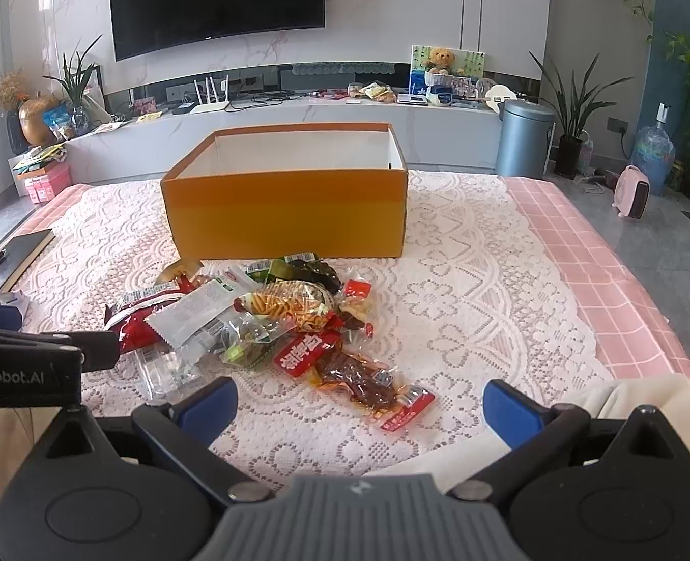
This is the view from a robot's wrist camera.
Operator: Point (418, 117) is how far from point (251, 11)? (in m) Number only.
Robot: 0.98
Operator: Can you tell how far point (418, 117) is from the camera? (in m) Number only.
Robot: 1.65
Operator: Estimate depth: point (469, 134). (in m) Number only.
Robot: 1.67
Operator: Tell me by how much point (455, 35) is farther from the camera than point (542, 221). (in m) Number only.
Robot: 1.03
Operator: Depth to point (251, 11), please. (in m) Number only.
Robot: 1.48
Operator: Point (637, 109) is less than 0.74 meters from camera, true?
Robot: no
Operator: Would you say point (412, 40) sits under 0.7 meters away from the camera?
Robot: no
